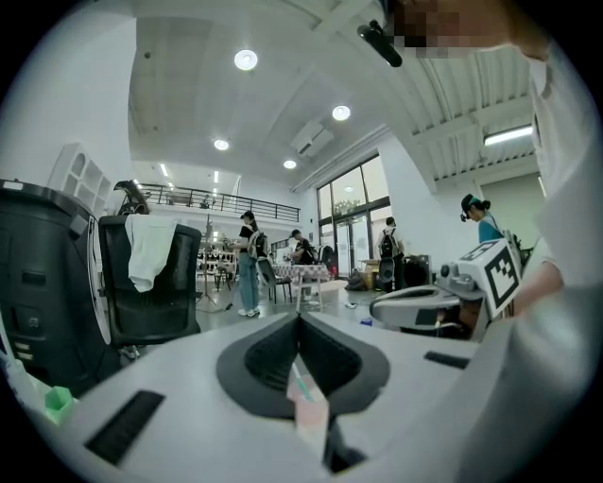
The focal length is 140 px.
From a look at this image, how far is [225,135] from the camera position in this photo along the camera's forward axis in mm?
3757

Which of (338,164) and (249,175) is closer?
(338,164)

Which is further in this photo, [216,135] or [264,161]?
[264,161]

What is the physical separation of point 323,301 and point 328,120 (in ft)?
16.326

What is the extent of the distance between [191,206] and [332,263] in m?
5.370

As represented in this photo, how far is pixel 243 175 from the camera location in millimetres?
5170

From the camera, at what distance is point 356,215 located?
15.463 feet

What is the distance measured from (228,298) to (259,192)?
177.10 inches

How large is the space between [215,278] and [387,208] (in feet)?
17.913

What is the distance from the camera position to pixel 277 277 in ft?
8.153

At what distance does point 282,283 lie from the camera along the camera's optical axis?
2451 millimetres

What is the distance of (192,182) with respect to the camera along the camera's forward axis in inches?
174.62

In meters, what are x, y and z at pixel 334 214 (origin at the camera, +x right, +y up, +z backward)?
(1.300, 1.095, -5.545)

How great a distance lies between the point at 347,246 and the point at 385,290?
235.2 centimetres

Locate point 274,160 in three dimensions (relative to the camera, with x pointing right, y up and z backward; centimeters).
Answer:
(-108.4, 329.8, -525.1)

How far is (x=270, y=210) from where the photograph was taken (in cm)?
592.0

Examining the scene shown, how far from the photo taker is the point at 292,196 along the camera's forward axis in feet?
21.607

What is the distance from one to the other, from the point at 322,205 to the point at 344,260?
258.7 cm

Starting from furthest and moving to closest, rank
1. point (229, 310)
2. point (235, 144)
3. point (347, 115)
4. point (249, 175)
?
1. point (249, 175)
2. point (235, 144)
3. point (347, 115)
4. point (229, 310)

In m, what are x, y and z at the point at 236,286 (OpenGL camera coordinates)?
(-1.763, -1.243, -3.589)

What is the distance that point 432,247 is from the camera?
2553mm

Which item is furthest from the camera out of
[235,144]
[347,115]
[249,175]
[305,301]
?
[249,175]
